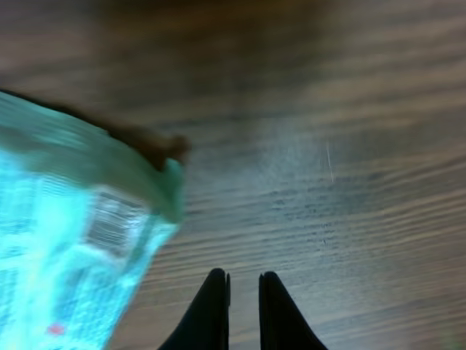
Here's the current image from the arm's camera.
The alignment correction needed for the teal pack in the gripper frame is 2 inches to the left and 1 inch up.
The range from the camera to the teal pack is 4 inches.
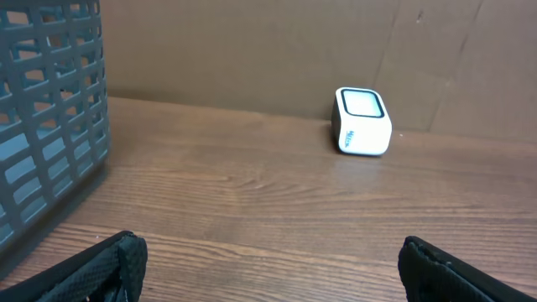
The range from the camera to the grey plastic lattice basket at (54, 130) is 10 inches.
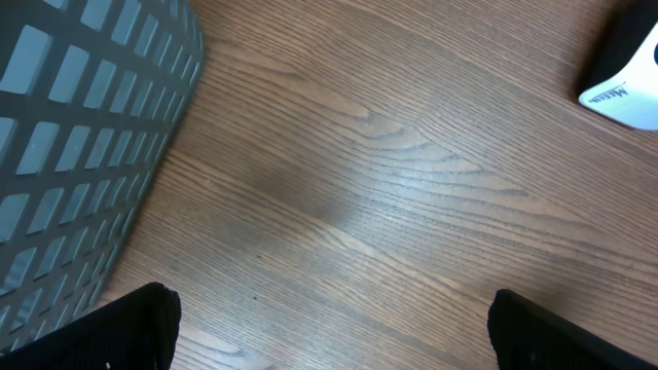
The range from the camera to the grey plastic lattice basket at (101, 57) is 7 inches.
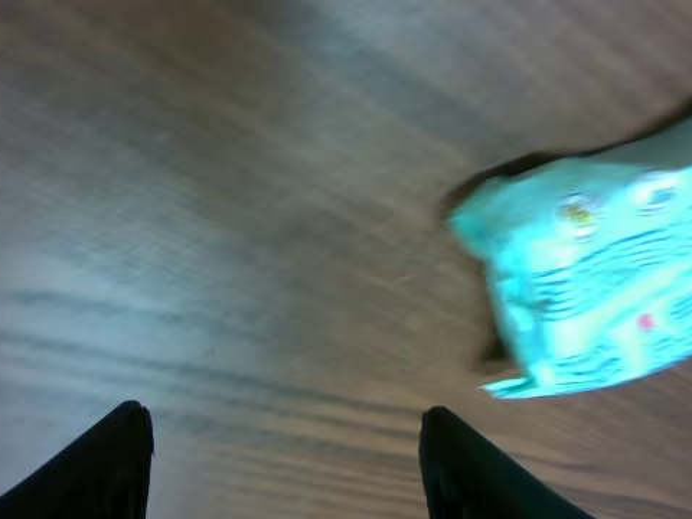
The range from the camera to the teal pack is 5 inches.
